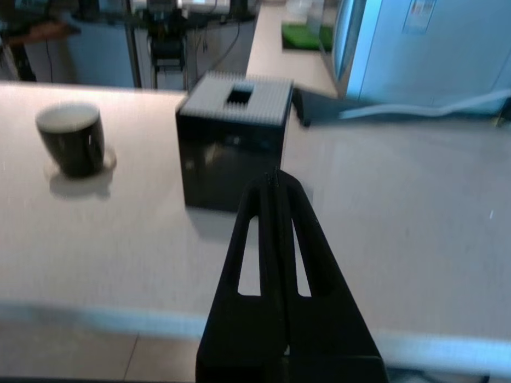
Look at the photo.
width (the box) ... 13 cm.
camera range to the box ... 43 cm.
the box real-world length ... 19 cm.
